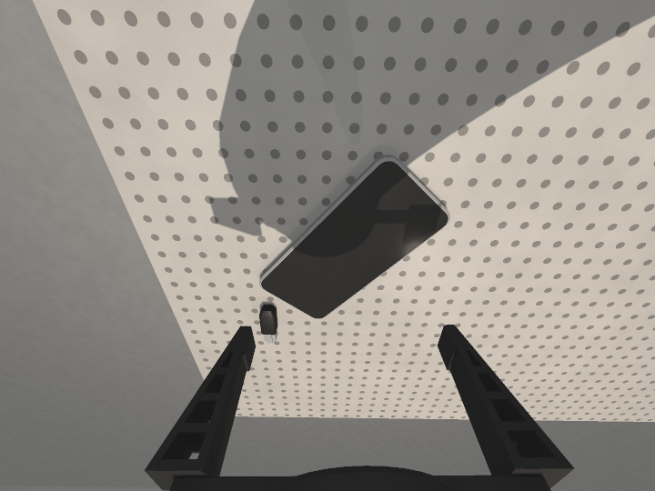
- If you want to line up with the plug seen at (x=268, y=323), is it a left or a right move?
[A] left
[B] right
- [A] left
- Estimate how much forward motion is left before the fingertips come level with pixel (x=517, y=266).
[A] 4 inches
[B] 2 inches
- [A] 4 inches
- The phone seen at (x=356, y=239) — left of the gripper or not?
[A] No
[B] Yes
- [A] No
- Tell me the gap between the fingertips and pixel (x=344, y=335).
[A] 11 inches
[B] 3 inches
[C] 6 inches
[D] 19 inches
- [C] 6 inches
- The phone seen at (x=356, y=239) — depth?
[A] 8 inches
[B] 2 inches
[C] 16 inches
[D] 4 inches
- [A] 8 inches
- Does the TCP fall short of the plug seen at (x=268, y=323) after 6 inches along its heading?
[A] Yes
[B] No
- [B] No
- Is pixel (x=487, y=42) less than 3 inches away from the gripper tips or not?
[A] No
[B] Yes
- [A] No
